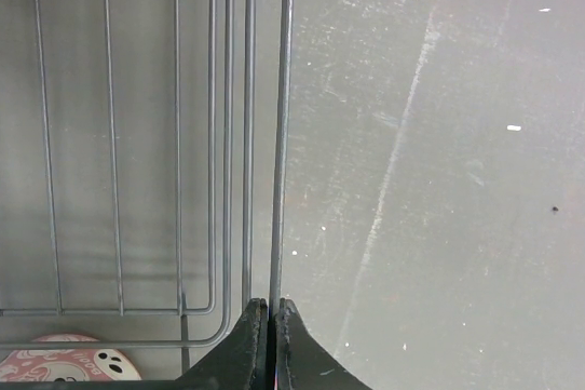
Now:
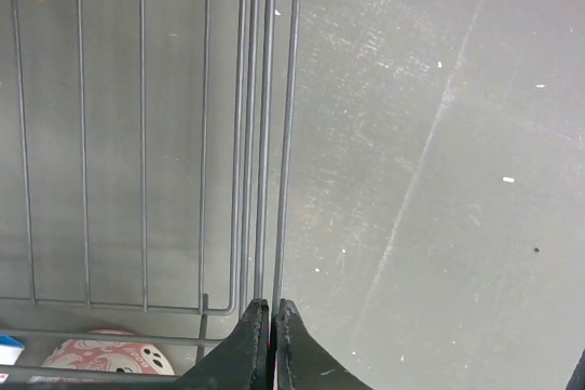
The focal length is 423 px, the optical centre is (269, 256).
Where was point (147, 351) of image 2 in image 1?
[103, 356]
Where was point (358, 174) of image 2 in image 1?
[332, 137]
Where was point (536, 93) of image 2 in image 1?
[541, 19]
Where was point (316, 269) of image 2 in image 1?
[293, 252]
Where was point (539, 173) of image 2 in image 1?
[551, 117]
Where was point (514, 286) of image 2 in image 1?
[531, 254]
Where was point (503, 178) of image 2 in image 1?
[507, 127]
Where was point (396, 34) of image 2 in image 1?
out of view
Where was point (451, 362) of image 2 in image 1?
[463, 347]
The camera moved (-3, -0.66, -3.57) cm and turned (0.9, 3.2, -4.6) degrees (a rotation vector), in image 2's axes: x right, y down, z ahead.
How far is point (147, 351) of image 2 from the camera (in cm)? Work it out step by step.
Match in image 1: (103, 356)
Lens distortion: small
With the camera's turn undone = (103, 356) rotated by (-0.9, -3.2, 4.6) degrees = (66, 351)
Parallax in x = 66 - 147 = -81 px
Pixels from centre = 66 - 269 = -203 px
Depth = (focal length · move right - pixels from centre · move ahead) / parallax = (423 · (-3) - (-203) · (-3.57)) / (-81) = (-1269 - 724.71) / (-81) = -1993.71 / (-81) = 24.6 cm
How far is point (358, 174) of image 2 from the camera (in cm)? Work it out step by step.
Match in image 1: (332, 137)
Lens distortion: small
With the camera's turn undone = (332, 137) rotated by (-0.9, -3.2, 4.6) degrees = (317, 149)
Parallax in x = 317 - 358 = -41 px
Pixels from centre = 317 - 269 = 48 px
Depth = (focal length · move right - pixels from centre · move ahead) / parallax = (423 · (-3) - 48 · (-3.57)) / (-41) = (-1269 - (-171.36)) / (-41) = -1097.64 / (-41) = 26.8 cm
